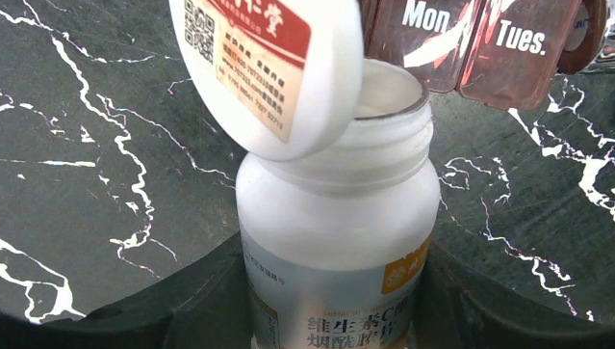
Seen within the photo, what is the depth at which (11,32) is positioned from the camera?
138mm

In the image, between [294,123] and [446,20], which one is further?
[446,20]

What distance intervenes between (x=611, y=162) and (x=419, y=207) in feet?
0.39

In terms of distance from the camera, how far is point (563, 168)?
156mm

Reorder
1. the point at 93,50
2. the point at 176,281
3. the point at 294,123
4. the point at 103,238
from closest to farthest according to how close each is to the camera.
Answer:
1. the point at 294,123
2. the point at 176,281
3. the point at 93,50
4. the point at 103,238

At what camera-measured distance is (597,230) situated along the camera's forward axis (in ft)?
0.55

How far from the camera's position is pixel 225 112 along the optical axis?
75mm

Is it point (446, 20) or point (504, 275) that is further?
point (504, 275)

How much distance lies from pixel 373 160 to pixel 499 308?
1.44 inches

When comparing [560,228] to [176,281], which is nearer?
[176,281]

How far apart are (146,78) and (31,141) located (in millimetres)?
48

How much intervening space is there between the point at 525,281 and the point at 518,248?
19 millimetres

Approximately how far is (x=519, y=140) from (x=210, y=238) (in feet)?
0.41

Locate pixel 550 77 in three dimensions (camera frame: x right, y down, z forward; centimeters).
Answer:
(7.3, -2.9, 12.0)

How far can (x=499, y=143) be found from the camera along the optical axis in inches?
5.99

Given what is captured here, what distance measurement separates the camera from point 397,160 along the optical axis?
79 millimetres

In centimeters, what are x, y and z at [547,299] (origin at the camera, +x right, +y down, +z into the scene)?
(11.0, 5.7, 18.1)

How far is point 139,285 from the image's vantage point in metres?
0.17

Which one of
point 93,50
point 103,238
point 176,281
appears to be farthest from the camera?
point 103,238

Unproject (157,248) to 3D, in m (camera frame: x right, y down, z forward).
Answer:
(-0.059, 0.029, 0.168)

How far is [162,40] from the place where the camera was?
0.455 ft

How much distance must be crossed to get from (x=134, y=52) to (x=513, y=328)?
13.4cm

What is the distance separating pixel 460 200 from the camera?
16.1 cm
